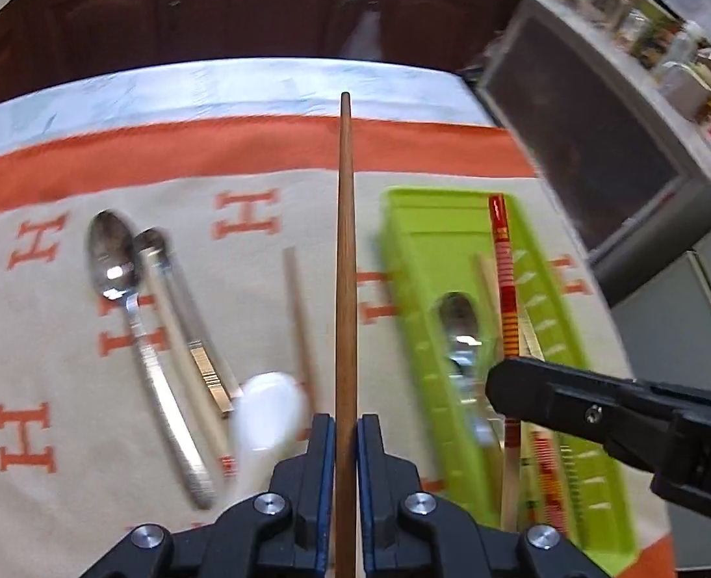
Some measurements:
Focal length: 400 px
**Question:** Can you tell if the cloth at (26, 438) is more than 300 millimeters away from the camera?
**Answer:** Nope

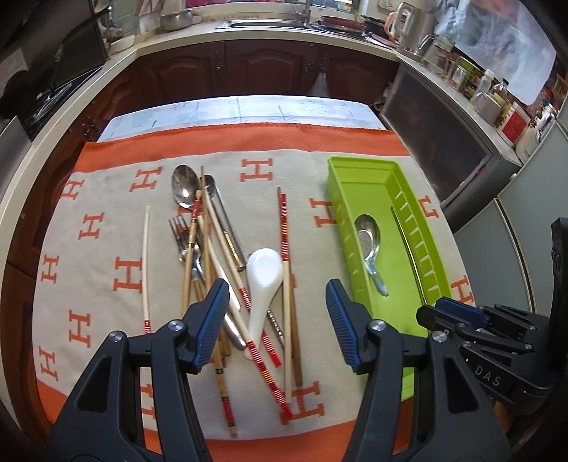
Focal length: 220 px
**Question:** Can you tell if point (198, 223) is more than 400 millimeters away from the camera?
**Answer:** Nope

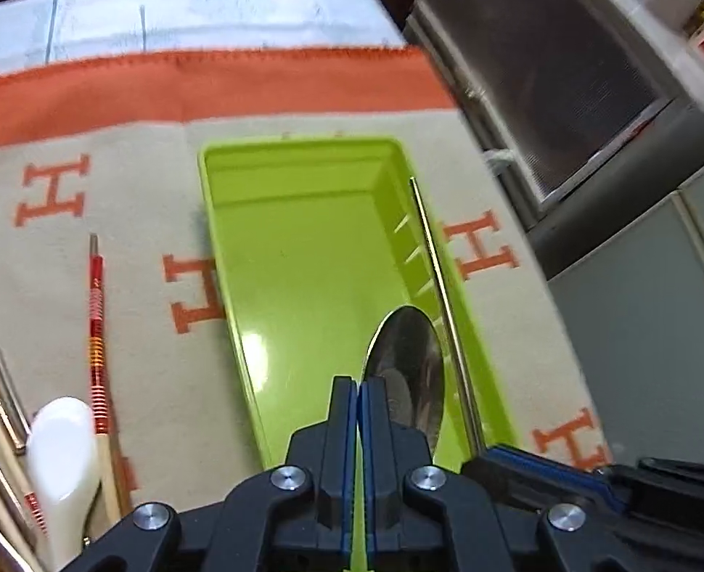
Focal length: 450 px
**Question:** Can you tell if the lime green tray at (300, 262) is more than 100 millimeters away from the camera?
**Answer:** Yep

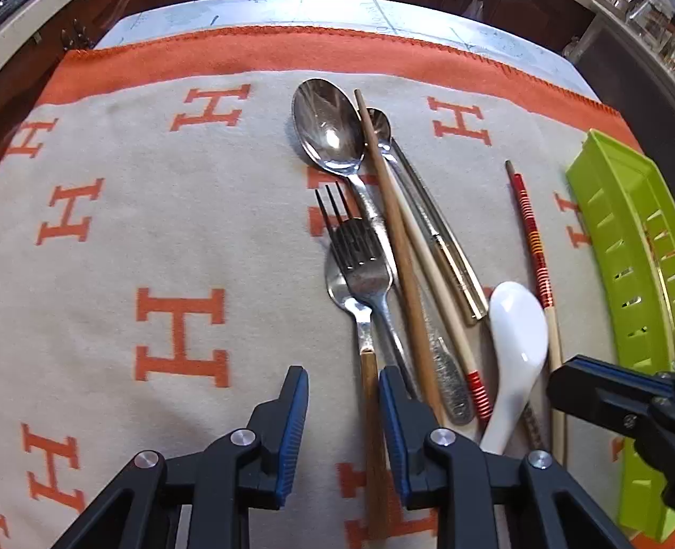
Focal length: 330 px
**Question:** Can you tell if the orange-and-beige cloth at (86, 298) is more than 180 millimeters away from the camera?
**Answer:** Nope

